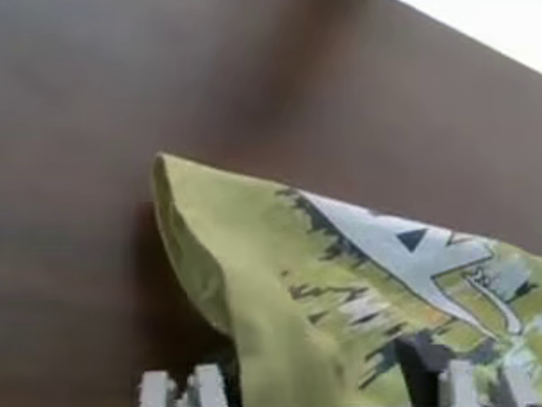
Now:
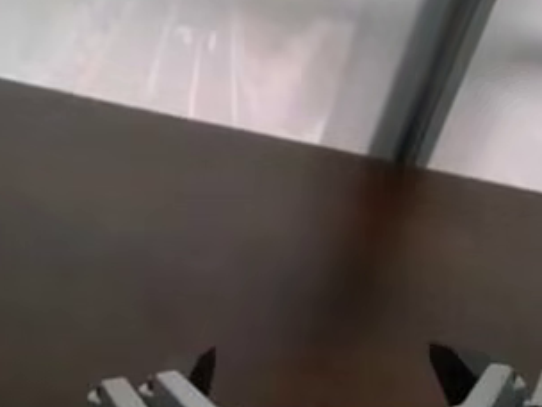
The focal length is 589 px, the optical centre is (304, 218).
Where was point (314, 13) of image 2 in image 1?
out of view
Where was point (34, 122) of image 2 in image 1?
out of view
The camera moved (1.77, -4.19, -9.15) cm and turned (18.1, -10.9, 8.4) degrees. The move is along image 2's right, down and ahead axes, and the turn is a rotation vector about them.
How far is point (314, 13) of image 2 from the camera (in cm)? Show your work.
Same point in image 1: out of view, so can't triangulate
Estimated depth ≈ 75.1 cm
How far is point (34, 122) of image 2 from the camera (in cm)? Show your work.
Same point in image 1: out of view, so can't triangulate
Estimated depth ≈ 53.4 cm
